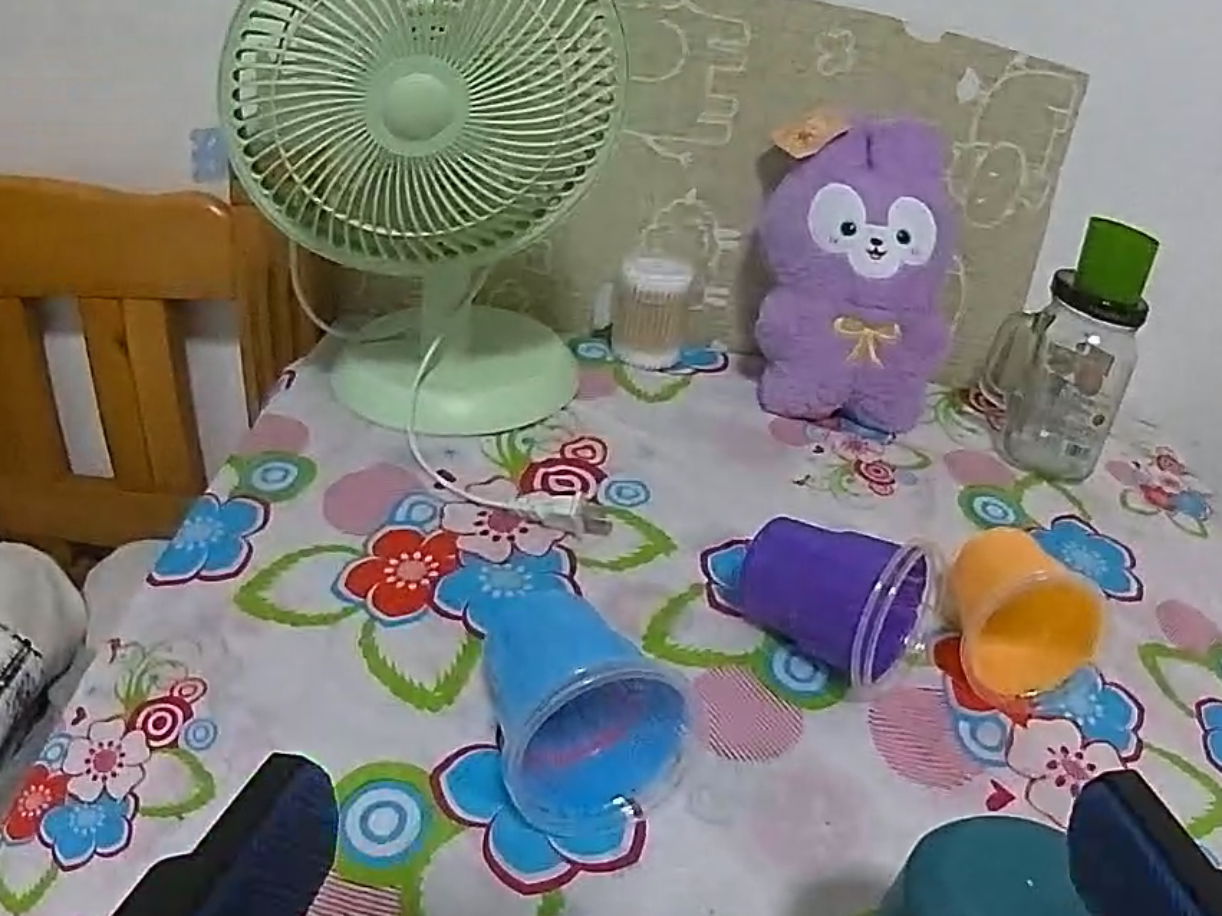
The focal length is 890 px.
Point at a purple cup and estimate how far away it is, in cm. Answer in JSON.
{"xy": [843, 599], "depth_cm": 37.6}
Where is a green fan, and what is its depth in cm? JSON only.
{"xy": [420, 81], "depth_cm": 37.3}
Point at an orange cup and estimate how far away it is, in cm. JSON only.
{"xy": [1027, 645], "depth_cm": 43.8}
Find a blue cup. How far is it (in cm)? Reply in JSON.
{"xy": [628, 715], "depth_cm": 35.1}
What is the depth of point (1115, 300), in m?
0.539
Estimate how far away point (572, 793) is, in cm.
33.0
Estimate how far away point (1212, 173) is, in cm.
61.5
